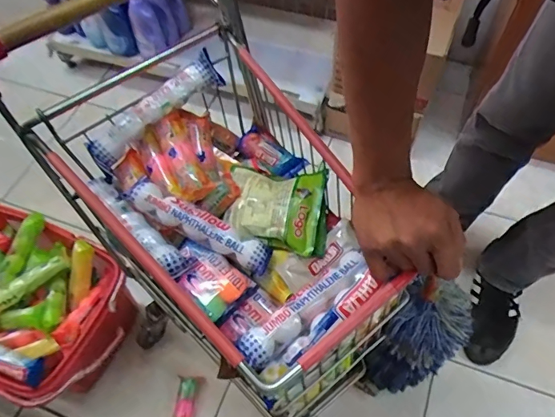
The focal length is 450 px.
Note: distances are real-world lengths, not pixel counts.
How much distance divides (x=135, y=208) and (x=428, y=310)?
405mm

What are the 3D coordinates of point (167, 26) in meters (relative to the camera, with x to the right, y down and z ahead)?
(-0.303, -0.502, 1.239)

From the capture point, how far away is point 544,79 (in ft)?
2.011

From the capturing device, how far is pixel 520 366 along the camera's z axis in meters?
0.915

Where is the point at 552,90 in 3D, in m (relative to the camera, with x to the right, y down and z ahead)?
(0.380, -0.163, 0.617)

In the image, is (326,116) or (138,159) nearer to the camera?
(138,159)

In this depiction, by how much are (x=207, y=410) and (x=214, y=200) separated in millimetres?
539

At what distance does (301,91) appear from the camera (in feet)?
4.531

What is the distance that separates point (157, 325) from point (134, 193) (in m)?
0.493

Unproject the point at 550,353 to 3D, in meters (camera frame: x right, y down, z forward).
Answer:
(0.567, 0.300, 0.930)

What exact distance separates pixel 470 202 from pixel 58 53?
1.395 m

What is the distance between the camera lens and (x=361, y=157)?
46.1 centimetres

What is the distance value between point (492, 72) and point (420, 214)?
0.754m

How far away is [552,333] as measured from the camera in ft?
3.104

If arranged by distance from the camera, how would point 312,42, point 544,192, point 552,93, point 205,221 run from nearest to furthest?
point 205,221, point 552,93, point 544,192, point 312,42

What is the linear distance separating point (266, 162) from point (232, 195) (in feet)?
0.309

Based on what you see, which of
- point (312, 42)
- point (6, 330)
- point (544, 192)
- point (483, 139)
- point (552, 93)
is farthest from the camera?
point (312, 42)

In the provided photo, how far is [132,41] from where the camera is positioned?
4.316 feet

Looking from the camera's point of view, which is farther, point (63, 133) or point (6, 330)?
point (6, 330)

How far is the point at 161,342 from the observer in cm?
100.5

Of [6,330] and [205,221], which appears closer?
[205,221]

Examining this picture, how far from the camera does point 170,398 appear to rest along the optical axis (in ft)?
3.208

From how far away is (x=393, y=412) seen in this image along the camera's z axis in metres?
0.885
